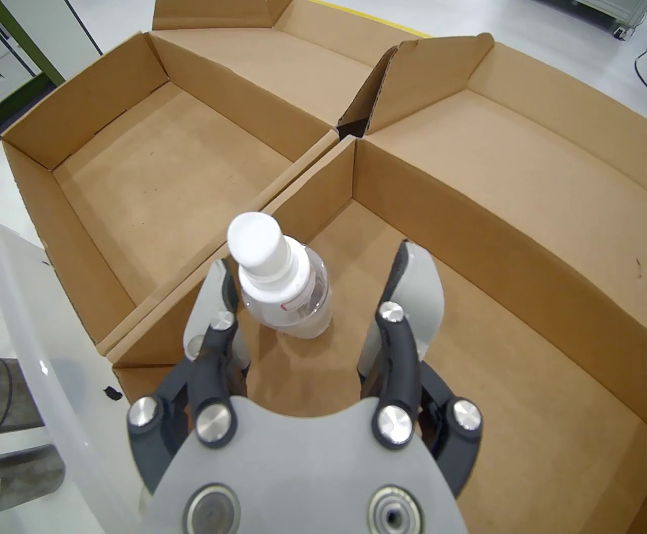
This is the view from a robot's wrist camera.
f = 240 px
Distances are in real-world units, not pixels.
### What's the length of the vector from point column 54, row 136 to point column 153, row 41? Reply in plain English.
Going straight from point column 54, row 136 to point column 153, row 41 covers 17.1 cm.

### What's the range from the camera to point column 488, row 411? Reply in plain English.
Point column 488, row 411 lies at roughly 15.3 cm from the camera.

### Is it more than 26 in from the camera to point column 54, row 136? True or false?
false

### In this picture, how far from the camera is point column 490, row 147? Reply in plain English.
Relative to the camera, point column 490, row 147 sits at a depth of 18.1 cm.

